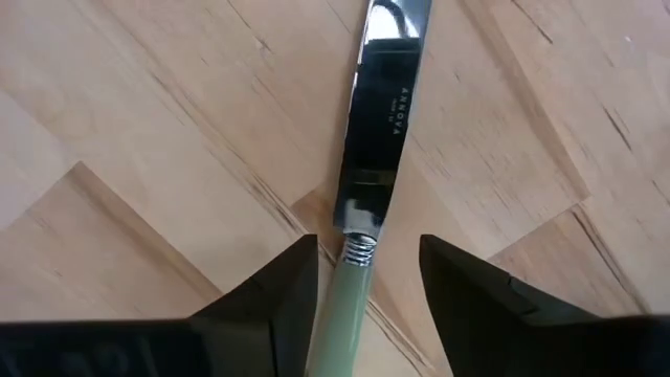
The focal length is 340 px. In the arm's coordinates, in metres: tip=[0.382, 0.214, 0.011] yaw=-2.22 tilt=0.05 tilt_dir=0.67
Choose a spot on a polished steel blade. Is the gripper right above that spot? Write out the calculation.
Polished steel blade: at (369, 179)
Spot straight below the gripper: (373, 232)
Gap right in the picture ~ -0.003 m
Gap up in the picture ~ 0.019 m
Picture right, in the arm's axes = (cos(yaw), sin(yaw)) = (cos(-2.22), sin(-2.22)) = (-0.605, -0.797)
Picture up, in the arm's axes = (-sin(yaw), cos(yaw)) = (0.797, -0.605)
Move = gap right * picture right + gap up * picture up = -0.003 * (-0.605, -0.797) + 0.019 * (0.797, -0.605) = (0.017, -0.009) m
Target = tip + move = (0.382, 0.214) + (0.017, -0.009) = (0.399, 0.205) m
Length of the move = sqrt(0.017**2 + (-0.009)**2) = 0.019 m
Lined up (within 0.02 m)? 0.019 < 0.02, so yes
